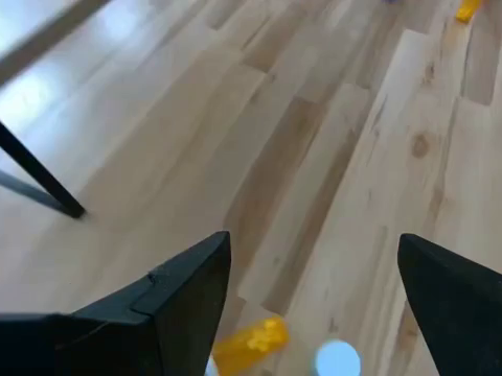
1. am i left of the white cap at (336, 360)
Yes.
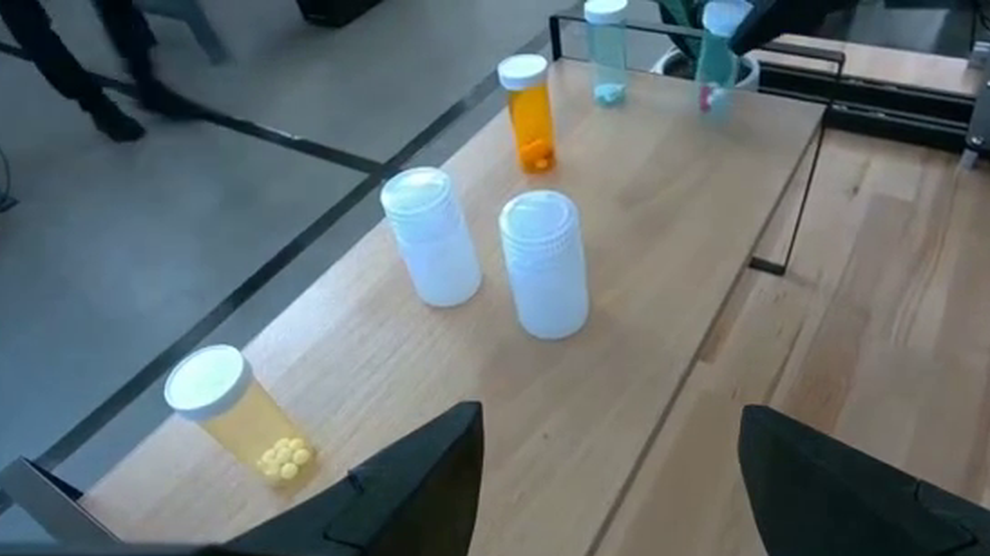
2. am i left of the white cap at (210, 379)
No.
